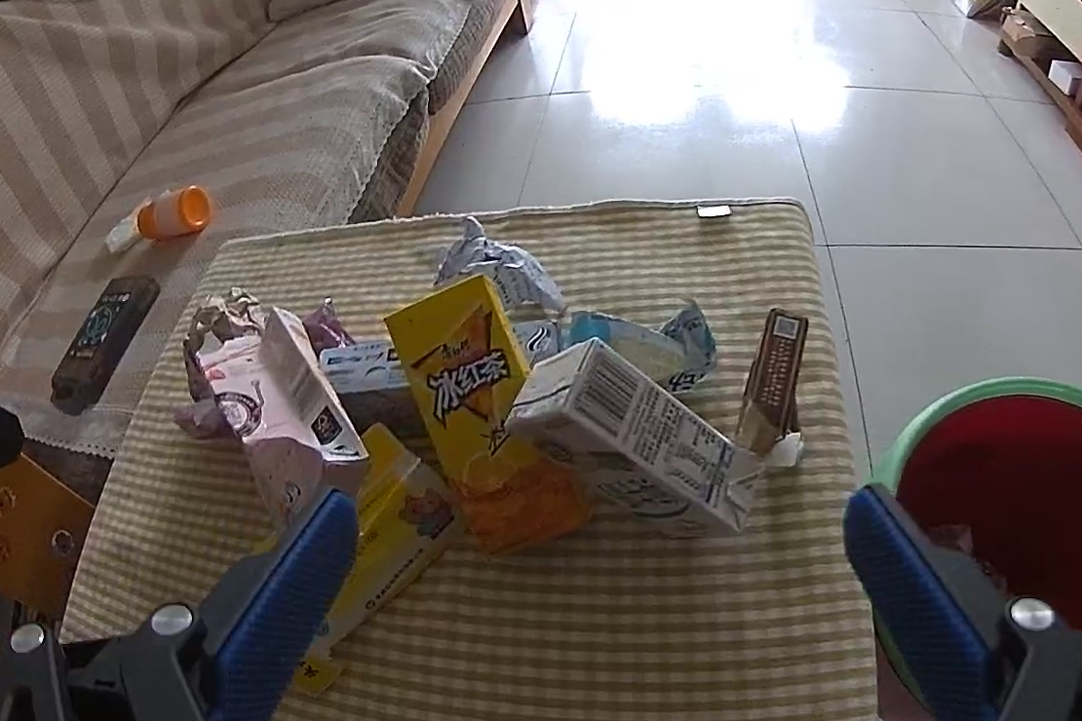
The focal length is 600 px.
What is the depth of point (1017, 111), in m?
1.25
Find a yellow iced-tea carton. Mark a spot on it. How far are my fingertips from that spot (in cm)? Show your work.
Where the fingertips would meet: at (607, 486), depth ≈ 12.9 cm
Yellow iced-tea carton: at (462, 358), depth ≈ 28.0 cm
Ahead = object depth - fingertip depth = 28.0 - 12.9 = 15.1 cm
Right of the fingertips ≈ -6.8 cm
Down from the fingertips ≈ -1.9 cm
Total distance = √(ahead² + right² + down²) = √(15.1² + (-6.8)² + (-1.9)²) = 16.7 cm
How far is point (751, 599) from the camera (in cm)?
26.8
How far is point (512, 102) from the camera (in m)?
1.49
